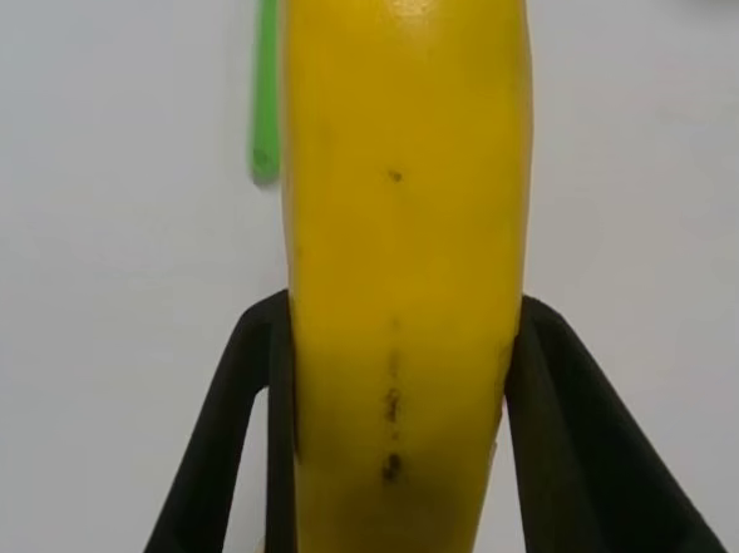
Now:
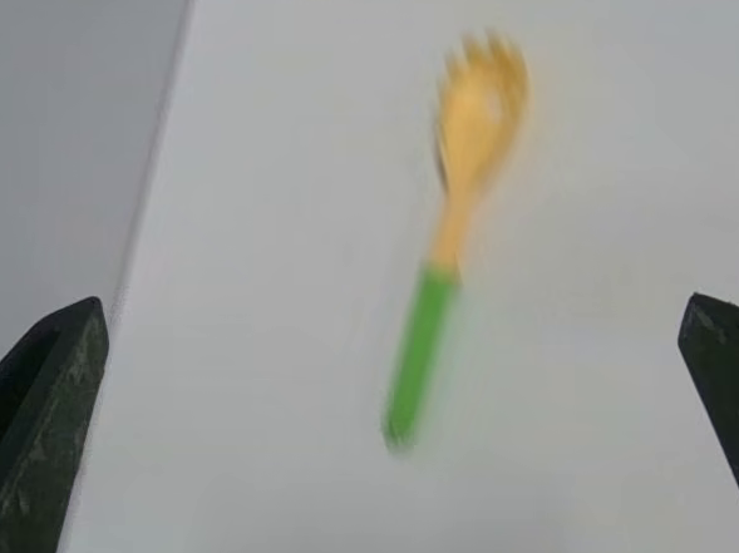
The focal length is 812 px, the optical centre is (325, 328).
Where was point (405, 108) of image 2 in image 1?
out of view
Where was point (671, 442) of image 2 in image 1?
[573, 87]
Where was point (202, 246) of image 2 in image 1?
out of view
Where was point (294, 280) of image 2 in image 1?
[112, 25]
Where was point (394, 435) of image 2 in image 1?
[262, 172]
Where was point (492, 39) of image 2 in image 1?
out of view
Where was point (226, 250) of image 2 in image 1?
[26, 12]
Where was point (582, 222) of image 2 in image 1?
out of view
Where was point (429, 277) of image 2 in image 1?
out of view
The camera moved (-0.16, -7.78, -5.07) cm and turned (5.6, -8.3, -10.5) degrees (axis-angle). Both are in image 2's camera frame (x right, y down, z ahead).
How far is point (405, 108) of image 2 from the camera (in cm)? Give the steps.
Same point in image 1: out of view, so can't triangulate
Estimated depth ≈ 37.9 cm
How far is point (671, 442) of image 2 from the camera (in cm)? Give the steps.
Same point in image 1: (573, 87)
Lens distortion: small
Without the rotation = (573, 87) rotated by (-5.6, 8.3, 10.5) degrees = (736, 221)
Parallax in y = 221 - 442 = -221 px
Pixels from centre = 221 - 328 = -107 px
Depth = (focal length · move down - pixels from centre · move ahead) / parallax = (812 · (-7.78) - (-107) · (-5.07)) / (-221) = (-6317.36 - 542.49) / (-221) = -6859.85 / (-221) = 31.0 cm
